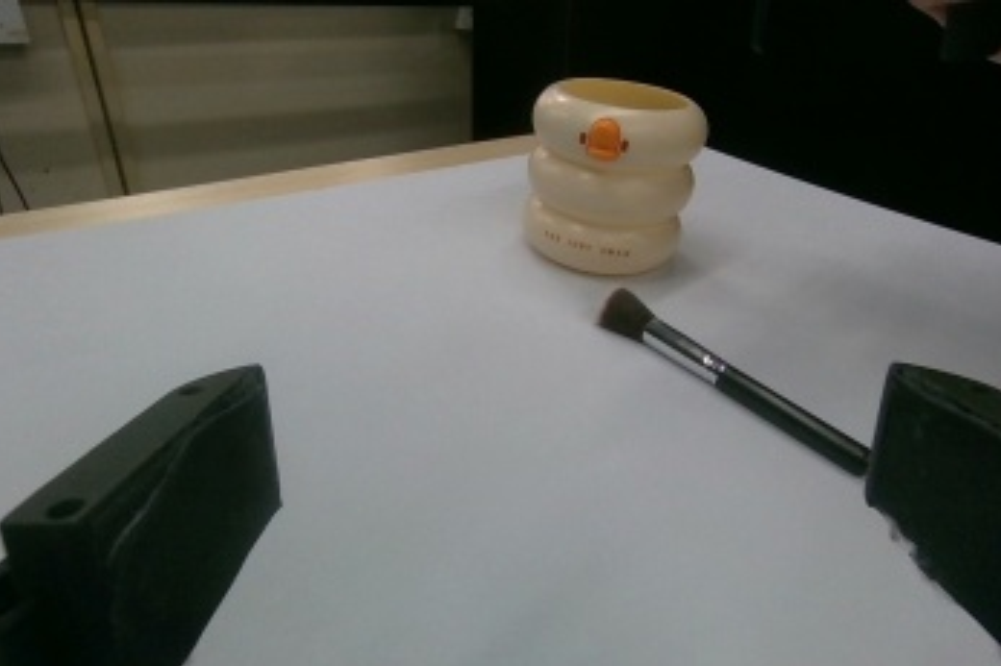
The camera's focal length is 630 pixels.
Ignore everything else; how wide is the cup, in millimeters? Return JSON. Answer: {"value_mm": 99}
